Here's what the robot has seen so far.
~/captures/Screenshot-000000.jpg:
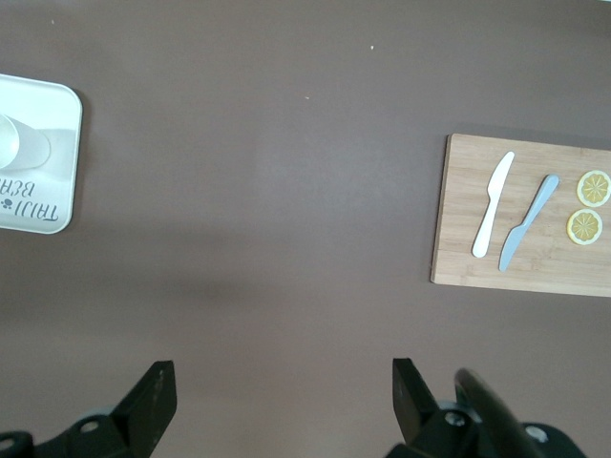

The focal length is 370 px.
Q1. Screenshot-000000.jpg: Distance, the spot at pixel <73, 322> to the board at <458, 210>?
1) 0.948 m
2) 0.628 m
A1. 2

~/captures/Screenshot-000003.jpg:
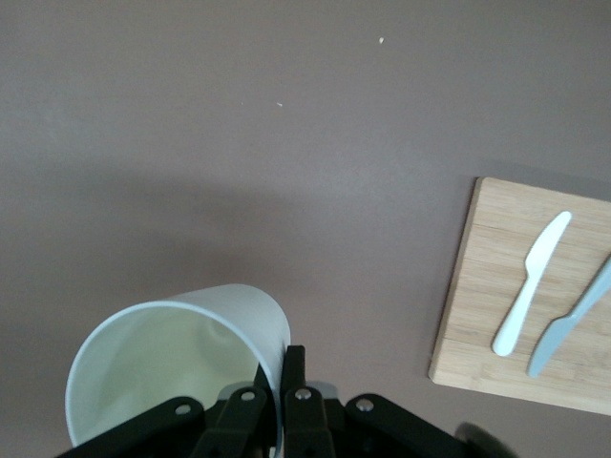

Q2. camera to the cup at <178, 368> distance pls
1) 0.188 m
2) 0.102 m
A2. 1

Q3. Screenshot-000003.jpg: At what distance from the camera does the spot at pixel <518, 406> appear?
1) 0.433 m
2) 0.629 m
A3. 1

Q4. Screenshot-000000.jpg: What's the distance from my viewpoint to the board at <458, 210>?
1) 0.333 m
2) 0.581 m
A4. 2

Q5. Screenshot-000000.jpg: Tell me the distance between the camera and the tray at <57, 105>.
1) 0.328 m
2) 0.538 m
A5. 2

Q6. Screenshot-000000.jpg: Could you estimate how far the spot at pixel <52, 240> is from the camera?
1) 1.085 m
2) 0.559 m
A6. 2

